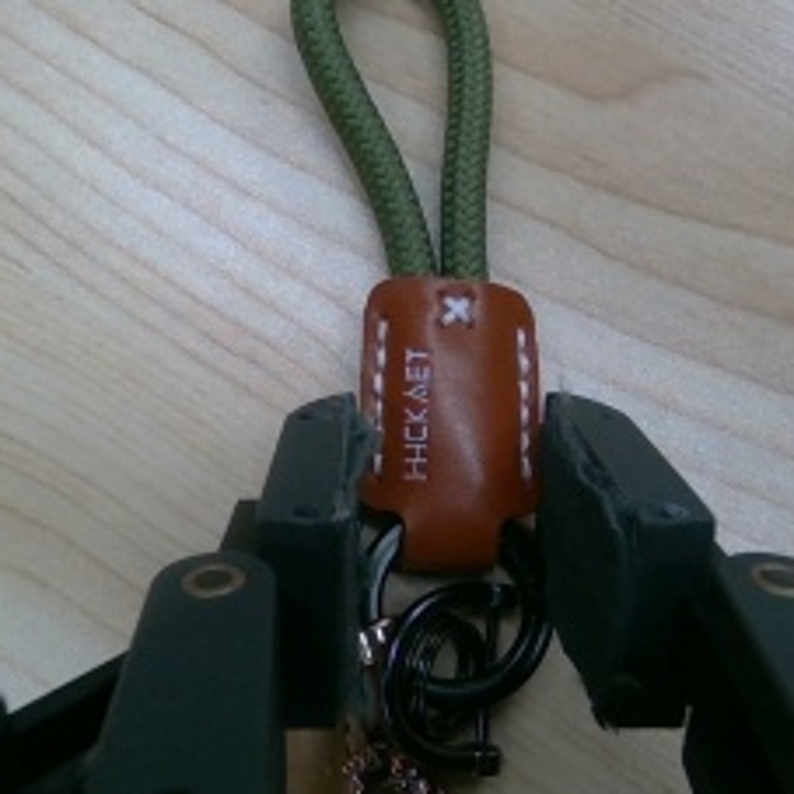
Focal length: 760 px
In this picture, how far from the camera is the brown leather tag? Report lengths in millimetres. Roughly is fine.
89 mm
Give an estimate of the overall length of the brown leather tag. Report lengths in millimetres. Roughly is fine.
34 mm
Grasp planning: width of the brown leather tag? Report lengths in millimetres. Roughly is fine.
19 mm
